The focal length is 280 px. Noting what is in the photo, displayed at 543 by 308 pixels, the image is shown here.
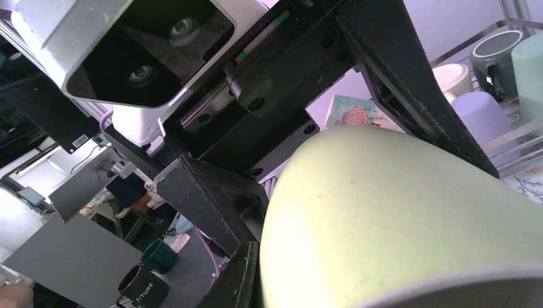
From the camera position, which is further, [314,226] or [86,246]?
[86,246]

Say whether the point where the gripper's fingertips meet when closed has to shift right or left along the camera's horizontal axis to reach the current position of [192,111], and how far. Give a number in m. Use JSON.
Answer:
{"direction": "left", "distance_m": 0.039}

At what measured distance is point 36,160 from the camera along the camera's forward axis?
3360mm

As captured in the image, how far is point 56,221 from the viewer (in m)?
2.582

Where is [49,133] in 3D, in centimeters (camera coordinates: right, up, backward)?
(-70.9, 7.4, -86.5)

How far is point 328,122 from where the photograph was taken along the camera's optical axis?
58.3cm

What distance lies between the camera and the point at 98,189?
1.051 meters

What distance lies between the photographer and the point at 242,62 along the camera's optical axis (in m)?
0.111

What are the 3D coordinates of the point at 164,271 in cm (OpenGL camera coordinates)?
(-35.1, -37.2, -89.0)

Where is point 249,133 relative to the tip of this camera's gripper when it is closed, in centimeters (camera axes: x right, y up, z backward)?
(-1.4, 4.6, -4.4)

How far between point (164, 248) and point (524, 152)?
94.4 cm

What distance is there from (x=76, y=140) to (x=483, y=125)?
1.088 metres

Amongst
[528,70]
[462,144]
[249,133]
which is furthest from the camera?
[528,70]

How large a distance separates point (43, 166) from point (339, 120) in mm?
4085

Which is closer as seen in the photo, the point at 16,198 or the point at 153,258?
the point at 153,258

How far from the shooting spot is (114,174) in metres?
1.071

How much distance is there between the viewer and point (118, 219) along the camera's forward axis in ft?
10.541

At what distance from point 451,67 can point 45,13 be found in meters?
0.620

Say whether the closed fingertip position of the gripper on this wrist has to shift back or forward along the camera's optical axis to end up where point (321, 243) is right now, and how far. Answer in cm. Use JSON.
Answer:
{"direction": "back", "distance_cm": 3.5}

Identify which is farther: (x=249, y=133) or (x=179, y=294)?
(x=179, y=294)

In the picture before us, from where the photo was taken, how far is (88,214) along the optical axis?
3160mm

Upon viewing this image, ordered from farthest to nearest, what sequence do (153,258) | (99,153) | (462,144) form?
(99,153) > (153,258) > (462,144)

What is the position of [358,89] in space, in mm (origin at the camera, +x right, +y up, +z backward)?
(231, 179, -736)

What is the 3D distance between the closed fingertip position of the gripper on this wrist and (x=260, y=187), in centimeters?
7.5

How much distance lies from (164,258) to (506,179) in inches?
35.38

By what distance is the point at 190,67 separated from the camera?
0.096 m

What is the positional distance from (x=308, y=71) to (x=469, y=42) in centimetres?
62.8
